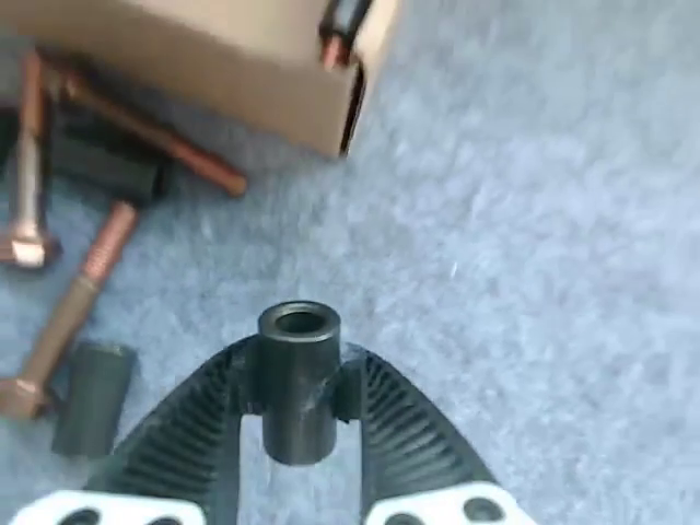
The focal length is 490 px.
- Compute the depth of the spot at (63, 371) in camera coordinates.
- The spot at (63, 371) sits about 166mm away.
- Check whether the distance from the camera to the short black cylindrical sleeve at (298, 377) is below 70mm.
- no
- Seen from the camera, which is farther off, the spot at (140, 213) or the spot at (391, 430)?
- It would be the spot at (140, 213).
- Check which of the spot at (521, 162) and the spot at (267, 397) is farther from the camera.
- It's the spot at (521, 162).
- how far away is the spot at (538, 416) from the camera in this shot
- Close to 165mm.
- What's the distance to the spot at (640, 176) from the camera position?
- Close to 178mm.
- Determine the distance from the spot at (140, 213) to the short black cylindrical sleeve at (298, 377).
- Best guess: 107mm.
